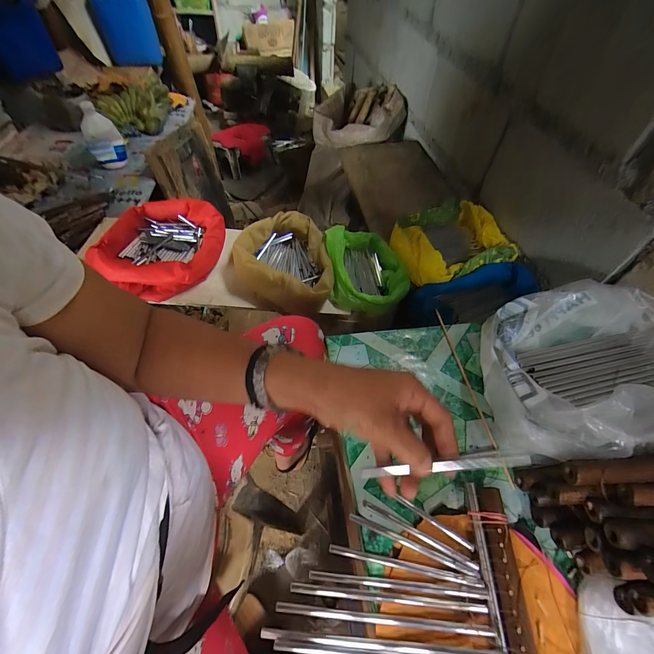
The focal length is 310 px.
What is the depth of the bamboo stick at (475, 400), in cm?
40.7
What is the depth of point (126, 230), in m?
0.632
